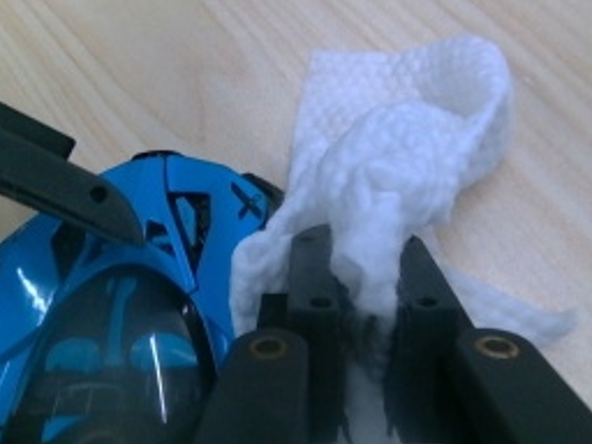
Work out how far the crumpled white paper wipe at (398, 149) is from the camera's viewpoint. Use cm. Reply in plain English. From the lens, the crumpled white paper wipe at (398, 149) is about 8.6 centimeters away.
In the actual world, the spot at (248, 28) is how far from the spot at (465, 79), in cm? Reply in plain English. In the real scene, the spot at (248, 28) and the spot at (465, 79) are separated by 7.4 centimeters, point to point.
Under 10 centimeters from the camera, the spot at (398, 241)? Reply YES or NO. YES.
